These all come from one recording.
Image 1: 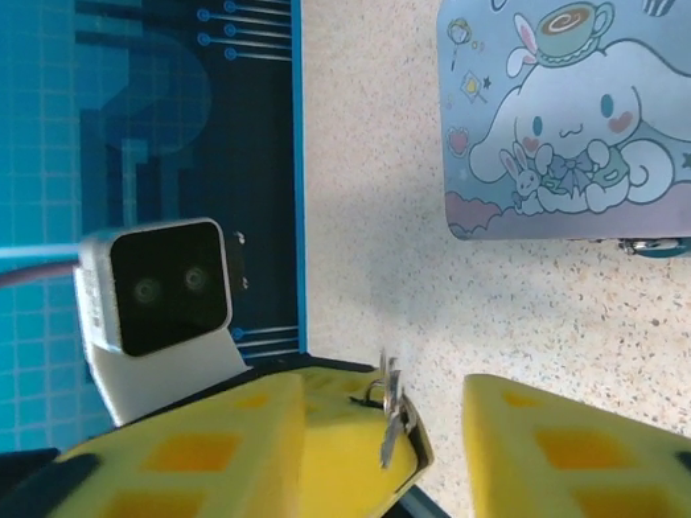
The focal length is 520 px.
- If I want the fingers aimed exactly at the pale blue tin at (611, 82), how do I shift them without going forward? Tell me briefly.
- About 0.079 m to the right and 0.032 m up.
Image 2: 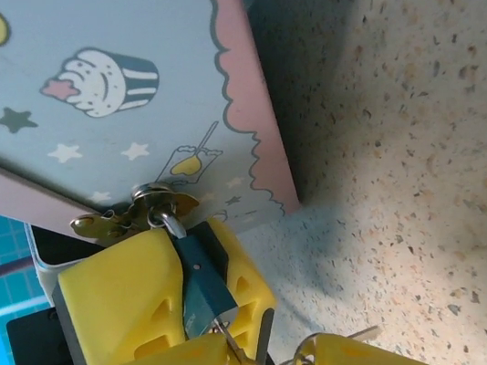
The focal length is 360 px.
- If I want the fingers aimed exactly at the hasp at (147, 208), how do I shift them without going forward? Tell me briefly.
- I'd say 0.042 m to the left and 0.022 m up.
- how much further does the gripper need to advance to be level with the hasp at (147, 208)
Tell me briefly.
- 0.042 m more.
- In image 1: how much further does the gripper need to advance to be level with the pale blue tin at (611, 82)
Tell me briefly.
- 0.111 m along the approach axis.
